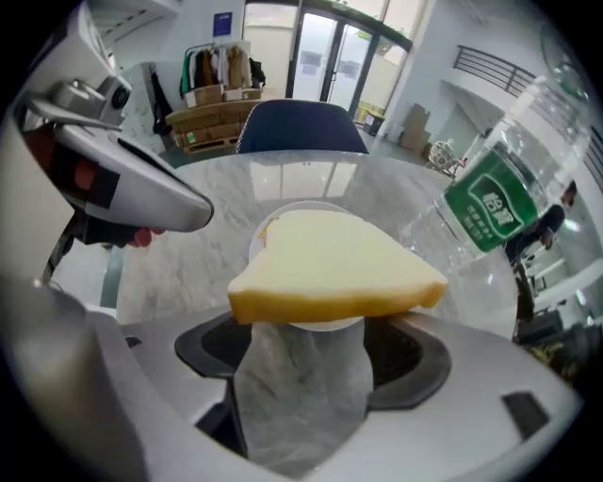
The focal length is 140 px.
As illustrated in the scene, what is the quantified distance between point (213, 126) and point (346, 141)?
2012 millimetres

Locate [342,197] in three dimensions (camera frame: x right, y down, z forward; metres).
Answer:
(0.060, -0.063, 0.217)

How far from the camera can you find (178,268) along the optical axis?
120 mm

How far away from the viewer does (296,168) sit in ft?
0.790

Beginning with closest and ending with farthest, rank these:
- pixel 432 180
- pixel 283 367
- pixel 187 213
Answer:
pixel 187 213
pixel 283 367
pixel 432 180

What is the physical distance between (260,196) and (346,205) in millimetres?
126

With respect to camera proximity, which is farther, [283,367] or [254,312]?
[283,367]

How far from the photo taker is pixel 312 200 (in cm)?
20.2

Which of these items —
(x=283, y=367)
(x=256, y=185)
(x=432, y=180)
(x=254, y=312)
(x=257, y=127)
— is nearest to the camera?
(x=254, y=312)

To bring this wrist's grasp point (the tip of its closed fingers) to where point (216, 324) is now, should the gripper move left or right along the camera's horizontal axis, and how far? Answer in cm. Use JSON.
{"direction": "left", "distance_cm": 2.9}

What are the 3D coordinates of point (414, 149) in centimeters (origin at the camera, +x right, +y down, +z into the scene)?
(316.5, -254.9, 312.9)

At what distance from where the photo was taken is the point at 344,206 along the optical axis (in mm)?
205

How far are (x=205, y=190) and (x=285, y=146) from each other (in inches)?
7.41

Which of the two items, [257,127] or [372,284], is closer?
[372,284]

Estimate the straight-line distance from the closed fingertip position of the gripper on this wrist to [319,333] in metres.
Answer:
0.042

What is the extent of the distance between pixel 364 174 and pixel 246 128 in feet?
0.856

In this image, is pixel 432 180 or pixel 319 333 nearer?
pixel 319 333

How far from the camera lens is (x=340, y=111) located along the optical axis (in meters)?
0.300

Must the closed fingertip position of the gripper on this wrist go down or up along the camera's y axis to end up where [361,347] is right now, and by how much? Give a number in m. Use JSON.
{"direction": "down", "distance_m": 0.053}

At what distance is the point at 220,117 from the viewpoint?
1.293m

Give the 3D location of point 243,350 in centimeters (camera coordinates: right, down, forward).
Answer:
(-3.5, 6.6, 6.6)

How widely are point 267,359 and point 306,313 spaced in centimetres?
9.4

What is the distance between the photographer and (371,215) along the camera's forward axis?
207 mm

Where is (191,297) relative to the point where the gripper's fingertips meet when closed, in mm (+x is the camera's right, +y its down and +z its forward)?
(-102, 5, 3)

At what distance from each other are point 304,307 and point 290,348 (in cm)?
9.1

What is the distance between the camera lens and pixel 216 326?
46 millimetres

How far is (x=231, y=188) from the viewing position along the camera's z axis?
19.1 cm
